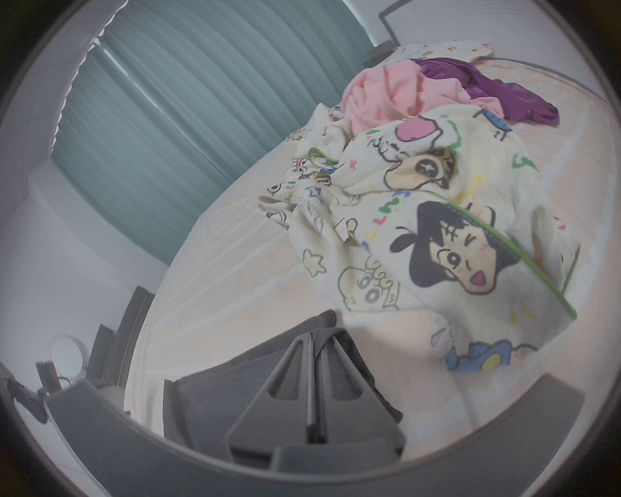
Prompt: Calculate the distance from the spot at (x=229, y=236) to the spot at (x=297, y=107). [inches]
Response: 51.4 inches

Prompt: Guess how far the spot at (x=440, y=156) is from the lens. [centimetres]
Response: 6.1 centimetres

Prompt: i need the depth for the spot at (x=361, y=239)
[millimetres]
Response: 91 millimetres

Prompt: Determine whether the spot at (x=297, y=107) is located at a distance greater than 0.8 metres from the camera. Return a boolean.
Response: True

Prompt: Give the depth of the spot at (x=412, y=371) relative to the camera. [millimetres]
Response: 73 millimetres

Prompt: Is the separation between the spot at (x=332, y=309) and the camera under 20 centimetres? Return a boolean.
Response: True

